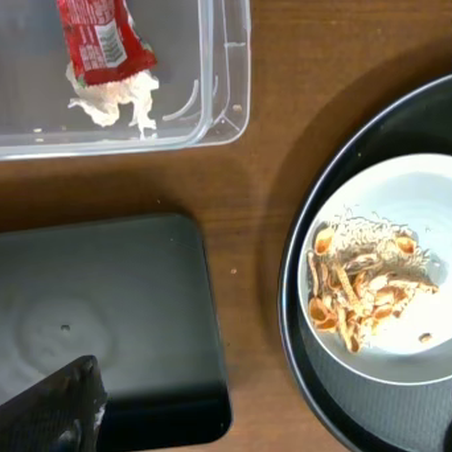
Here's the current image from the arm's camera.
Give a pixel on a red wrapper, and its distance along the optical axis in cm.
=> [98, 41], 27.9 centimetres
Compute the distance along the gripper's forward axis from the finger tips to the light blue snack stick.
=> I can't answer that: there isn't a light blue snack stick in the photo.
